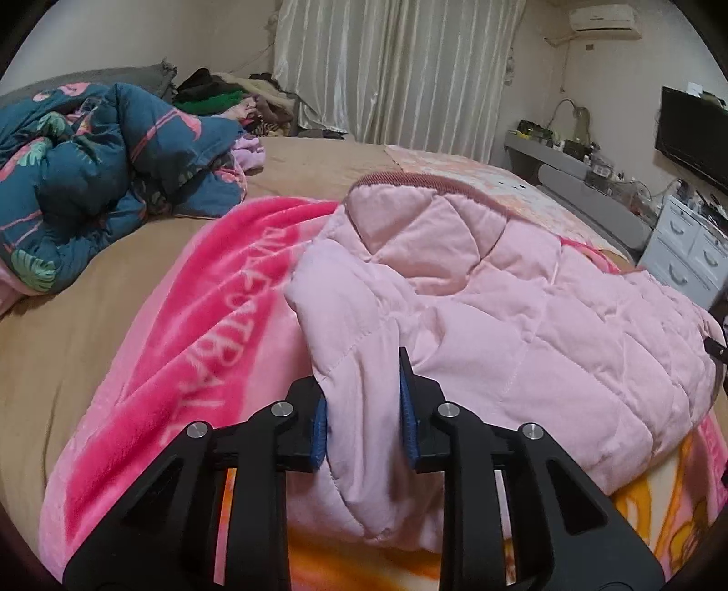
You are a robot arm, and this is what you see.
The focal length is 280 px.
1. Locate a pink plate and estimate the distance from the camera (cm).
This image doesn't seem to have a pink plate in it.
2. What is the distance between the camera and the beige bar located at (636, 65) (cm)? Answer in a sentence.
I'd need a view that shows the beige bar, and this one doesn't.
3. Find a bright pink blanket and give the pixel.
(205, 318)
